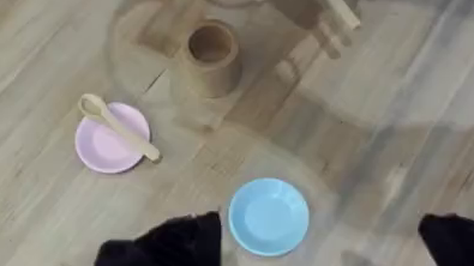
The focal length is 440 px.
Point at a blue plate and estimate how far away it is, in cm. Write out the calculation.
Pixel: (269, 206)
Edges: (228, 217), (309, 217)
Size in pixels = 309 − 228 = 81 px
Physical size ≈ 7.9 cm
Distance = focal length × physical size ÷ size in pixels = 440 × 7.9 ÷ 81 = 42.9 cm
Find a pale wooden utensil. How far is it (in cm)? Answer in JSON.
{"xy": [94, 108], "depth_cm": 46.8}
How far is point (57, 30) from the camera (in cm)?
51.4
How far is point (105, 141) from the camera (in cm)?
46.8
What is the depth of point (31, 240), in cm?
44.5
